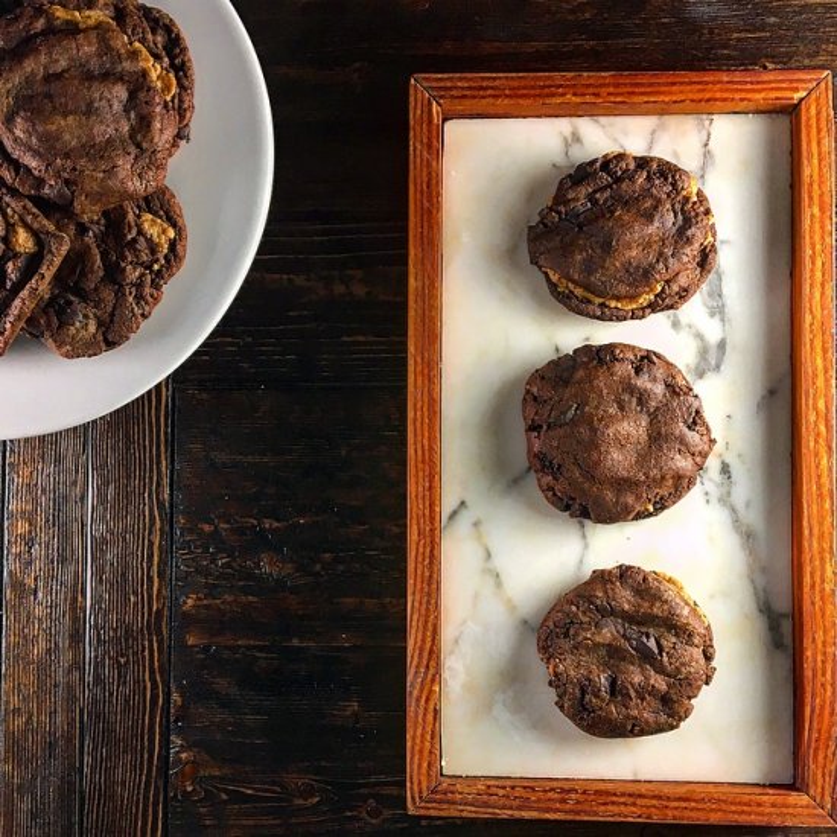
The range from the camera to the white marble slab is 72.3cm.
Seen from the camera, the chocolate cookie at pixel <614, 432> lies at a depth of 70.0cm.
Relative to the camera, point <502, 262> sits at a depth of 72.8cm.
